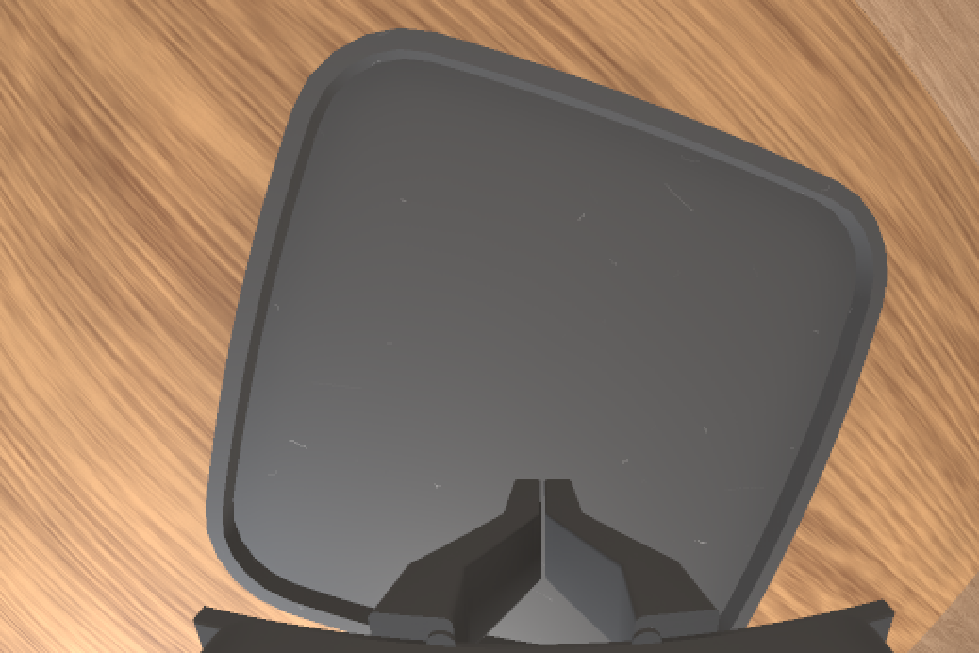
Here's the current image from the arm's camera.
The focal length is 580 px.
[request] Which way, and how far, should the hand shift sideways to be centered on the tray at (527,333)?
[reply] 6 mm left
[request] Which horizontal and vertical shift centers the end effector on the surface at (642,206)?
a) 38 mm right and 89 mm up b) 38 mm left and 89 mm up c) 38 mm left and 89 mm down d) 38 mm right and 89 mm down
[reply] a) 38 mm right and 89 mm up
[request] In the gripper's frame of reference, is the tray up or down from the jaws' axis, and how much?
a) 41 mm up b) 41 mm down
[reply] a) 41 mm up
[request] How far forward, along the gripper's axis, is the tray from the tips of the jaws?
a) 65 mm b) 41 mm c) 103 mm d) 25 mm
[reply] a) 65 mm
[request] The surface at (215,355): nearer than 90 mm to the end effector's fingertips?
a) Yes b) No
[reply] b) No
